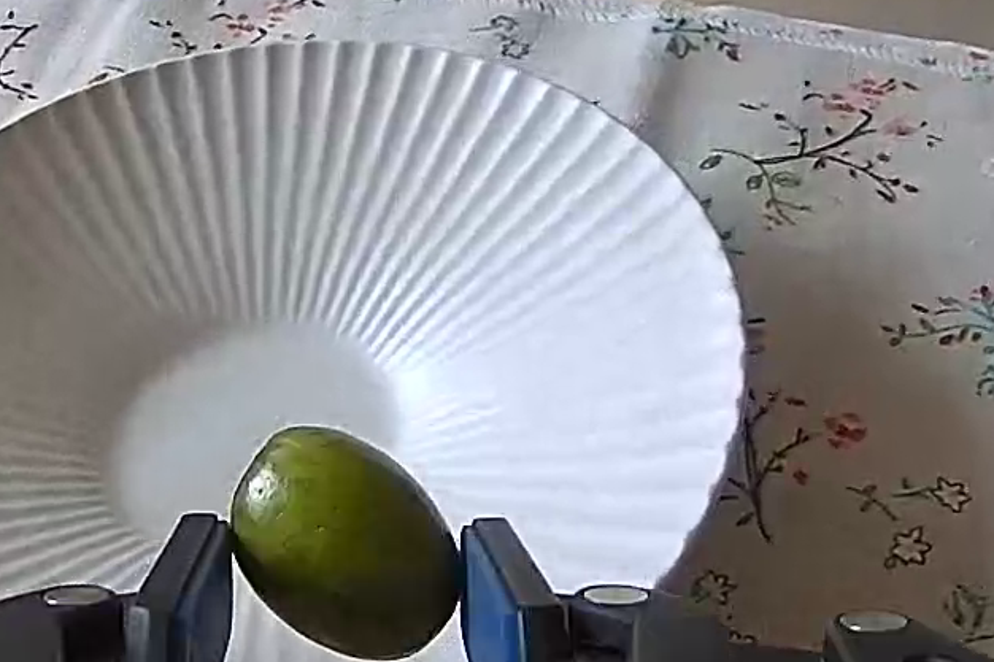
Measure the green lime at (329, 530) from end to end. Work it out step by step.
Actual size ≈ 3.1 cm
Edge pixels: (254, 455), (436, 637)
Size in the image = √((436 - 254)² + (637 - 455)²) = 257 px
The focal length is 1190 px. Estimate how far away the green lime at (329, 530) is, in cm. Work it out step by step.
Distance = focal length · actual size / size in the image = 1190 · 3.1 / 257 = 14.4 cm
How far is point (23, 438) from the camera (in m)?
0.26
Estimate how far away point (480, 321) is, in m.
0.27
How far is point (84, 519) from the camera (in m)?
0.25
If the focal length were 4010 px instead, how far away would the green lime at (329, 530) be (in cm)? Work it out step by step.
Distance = focal length · actual size / size in the image = 4010 · 3.1 / 257 = 48.4 cm
